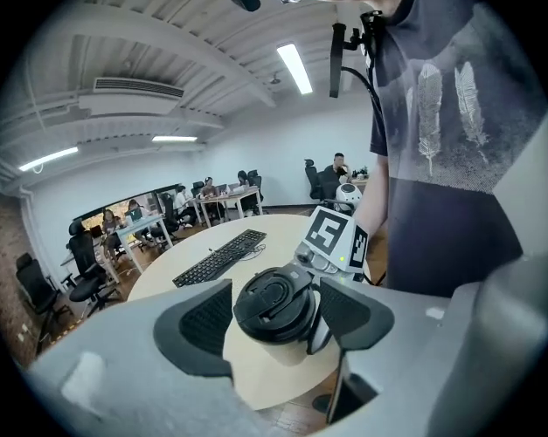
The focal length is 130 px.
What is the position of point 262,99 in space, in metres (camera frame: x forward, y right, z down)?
(2.200, -0.242, -2.504)

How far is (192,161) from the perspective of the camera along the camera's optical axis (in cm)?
401.6

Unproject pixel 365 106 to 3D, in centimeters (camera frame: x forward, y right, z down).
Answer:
(188.4, 190.6, -231.7)

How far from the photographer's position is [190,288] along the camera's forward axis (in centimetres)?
6.6

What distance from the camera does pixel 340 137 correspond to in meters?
2.356

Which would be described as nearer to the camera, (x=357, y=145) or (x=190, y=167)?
(x=357, y=145)

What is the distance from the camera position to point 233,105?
2591 millimetres

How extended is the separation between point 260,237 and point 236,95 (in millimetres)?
3300

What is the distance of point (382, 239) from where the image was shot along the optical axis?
1470 millimetres

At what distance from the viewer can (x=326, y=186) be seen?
77.05 inches

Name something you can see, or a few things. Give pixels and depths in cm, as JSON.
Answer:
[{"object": "lid", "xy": [274, 302], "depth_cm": 11.9}]

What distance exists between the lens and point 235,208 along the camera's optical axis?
4.012m

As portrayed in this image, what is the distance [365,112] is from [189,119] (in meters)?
3.876

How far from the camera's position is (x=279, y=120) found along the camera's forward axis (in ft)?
8.811

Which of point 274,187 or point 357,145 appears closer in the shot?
point 357,145

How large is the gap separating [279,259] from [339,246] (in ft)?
1.154

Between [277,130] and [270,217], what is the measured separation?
2843mm

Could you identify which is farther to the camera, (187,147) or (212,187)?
(187,147)
